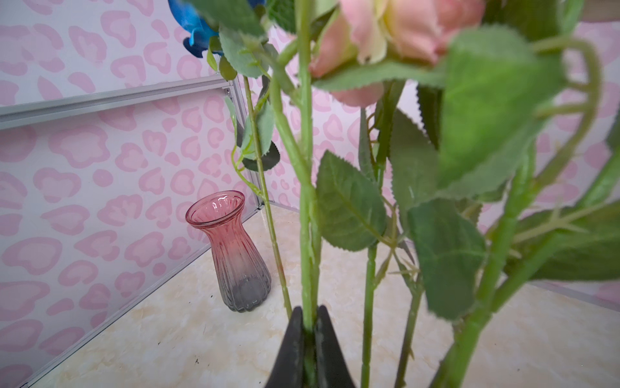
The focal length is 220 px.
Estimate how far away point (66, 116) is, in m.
0.394
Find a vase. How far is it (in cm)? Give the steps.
Position in the image: (244, 278)
Edge pixels: (209, 195), (259, 304)
Apparent size = √((259 − 209)² + (304 − 195)²) = 120 px
Actual size ≈ 22.3 cm
Distance from the camera = focal length × actual size / apparent size = 220 × 22.3 / 120 = 40.9 cm
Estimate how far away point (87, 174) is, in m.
0.458
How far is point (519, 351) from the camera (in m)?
0.325
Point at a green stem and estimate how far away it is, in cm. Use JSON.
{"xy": [255, 136], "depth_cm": 14.5}
